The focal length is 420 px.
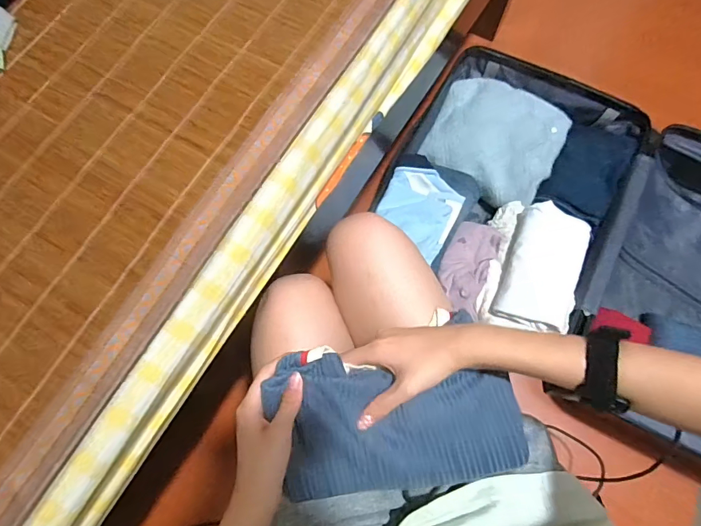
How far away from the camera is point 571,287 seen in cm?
73.2

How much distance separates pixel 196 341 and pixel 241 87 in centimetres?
24.7

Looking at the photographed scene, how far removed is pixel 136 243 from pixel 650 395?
416 mm

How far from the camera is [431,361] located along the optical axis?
35.6 cm

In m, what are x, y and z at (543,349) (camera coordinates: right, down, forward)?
(0.149, 0.067, 0.327)

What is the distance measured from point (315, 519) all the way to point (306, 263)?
1.415ft

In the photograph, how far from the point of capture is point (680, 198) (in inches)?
34.11

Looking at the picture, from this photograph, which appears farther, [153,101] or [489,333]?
[153,101]

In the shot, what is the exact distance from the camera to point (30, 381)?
338 mm

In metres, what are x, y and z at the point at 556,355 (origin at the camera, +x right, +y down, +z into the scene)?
(0.158, 0.071, 0.323)

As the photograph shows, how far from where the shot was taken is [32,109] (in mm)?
416

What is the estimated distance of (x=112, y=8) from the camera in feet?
1.49

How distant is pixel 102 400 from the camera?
335 millimetres

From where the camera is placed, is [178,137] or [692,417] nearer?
[692,417]

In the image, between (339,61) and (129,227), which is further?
(339,61)

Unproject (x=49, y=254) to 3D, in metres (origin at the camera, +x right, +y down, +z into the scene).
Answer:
(-0.265, -0.008, 0.372)

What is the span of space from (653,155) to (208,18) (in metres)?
0.81

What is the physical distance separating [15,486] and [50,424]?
4.5cm

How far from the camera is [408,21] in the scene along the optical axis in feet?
1.50

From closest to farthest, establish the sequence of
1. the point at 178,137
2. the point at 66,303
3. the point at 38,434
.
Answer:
the point at 38,434
the point at 66,303
the point at 178,137

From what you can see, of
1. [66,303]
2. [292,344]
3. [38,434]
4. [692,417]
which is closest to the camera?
[692,417]

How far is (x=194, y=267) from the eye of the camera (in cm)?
36.4

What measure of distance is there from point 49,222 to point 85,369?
143mm
